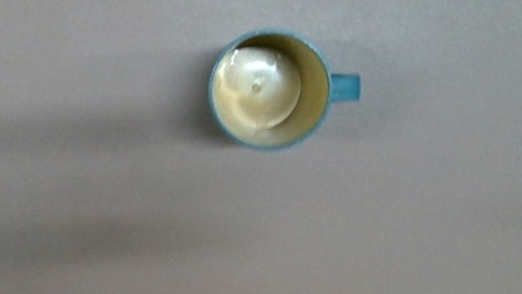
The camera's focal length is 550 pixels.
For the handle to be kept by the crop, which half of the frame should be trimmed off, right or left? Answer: left
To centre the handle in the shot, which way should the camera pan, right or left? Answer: right
